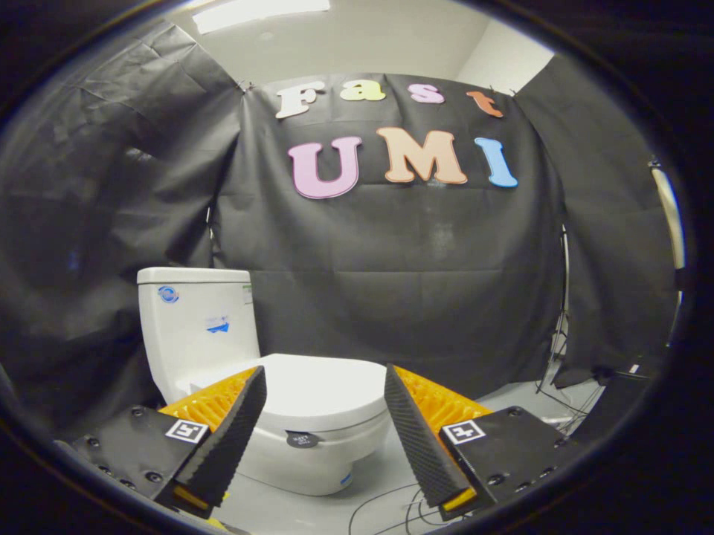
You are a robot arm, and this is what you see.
Can you tell how far the surface at (392, 197) is from the camera? Tell me briefly.
=> Looks like 87.4 centimeters.
How far from the camera would you say the surface at (346, 121) is? Tell me briefly.
=> About 90.9 centimeters from the camera.
From this vantage point, how far off is the surface at (450, 209)? Tell me briefly.
=> Close to 85.3 centimeters.
Can you tell how far the surface at (321, 186) is from the camera? Tell me briefly.
=> 90.8 centimeters or so.
The surface at (450, 209) is how far from the surface at (465, 212)? Tell me briefly.
=> Around 6.2 centimeters, point to point.
